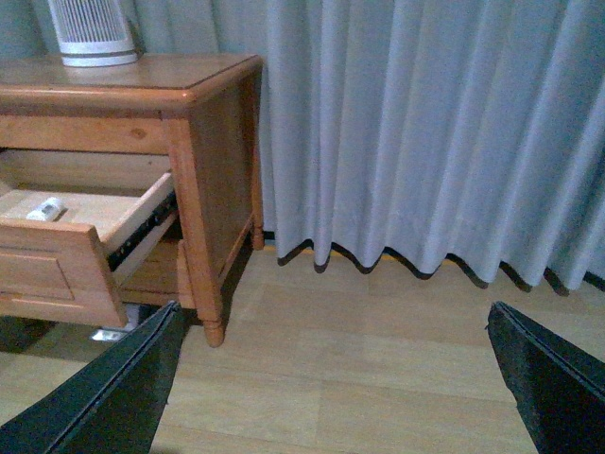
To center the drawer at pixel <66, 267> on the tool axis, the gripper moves 256 millimetres left and 159 millimetres down.
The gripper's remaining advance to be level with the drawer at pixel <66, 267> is 243 millimetres.
